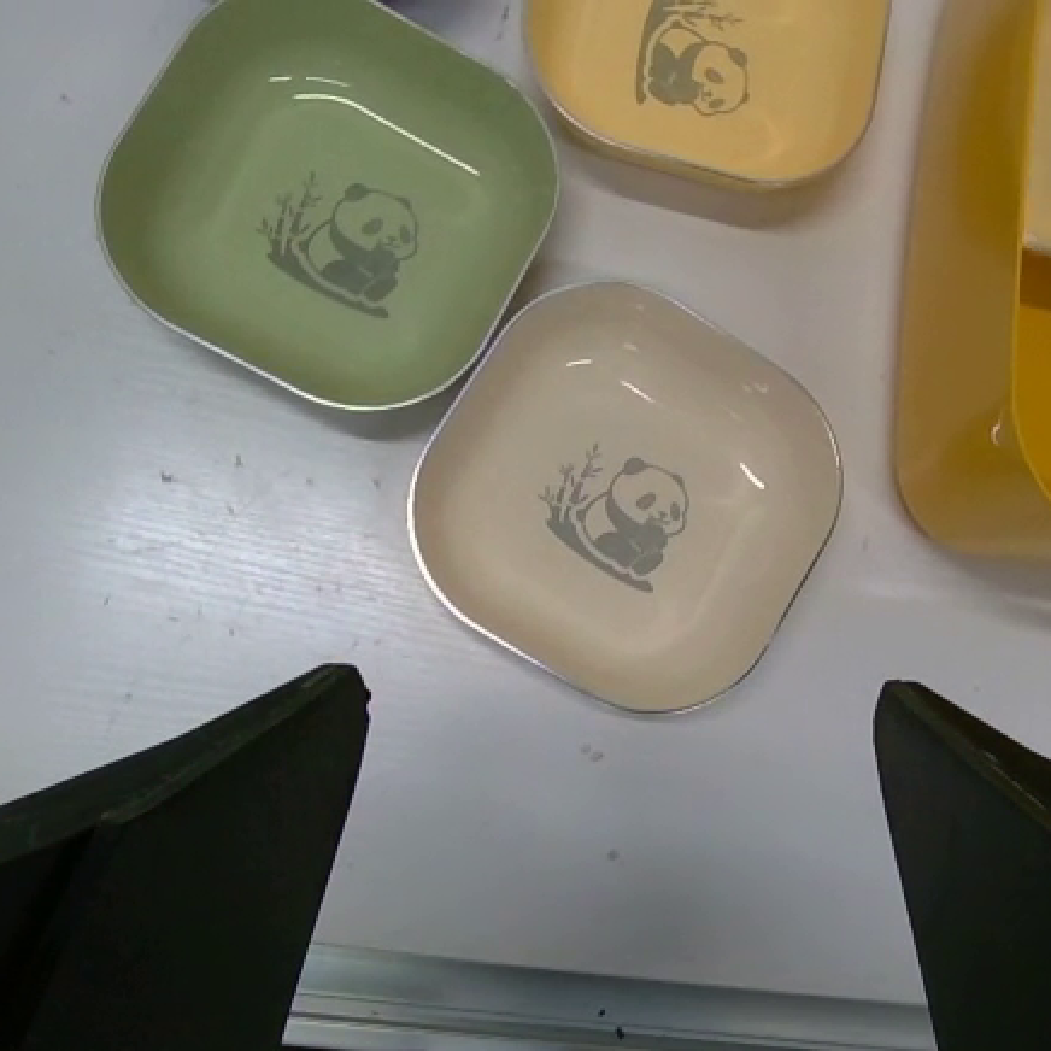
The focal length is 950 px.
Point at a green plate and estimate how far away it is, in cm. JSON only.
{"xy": [329, 194], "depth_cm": 36.6}
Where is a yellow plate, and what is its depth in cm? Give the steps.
Pixel: (753, 95)
Edges: (548, 94), (876, 94)
Size in pixels = 876 − 548 = 328 px
Real size ≈ 13.2 cm
Distance = focal length × real size ÷ size in pixels = 950 × 13.2 ÷ 328 = 38.2 cm
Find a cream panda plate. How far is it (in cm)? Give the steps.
Pixel: (623, 512)
Edges: (458, 398), (795, 592)
Size in pixels = √((795 − 458)² + (592 − 398)²) = 389 px
Real size ≈ 15.4 cm
Distance = focal length × real size ÷ size in pixels = 950 × 15.4 ÷ 389 = 37.6 cm
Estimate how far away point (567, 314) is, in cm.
37.7
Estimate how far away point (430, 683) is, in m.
0.359
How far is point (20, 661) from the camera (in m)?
0.334
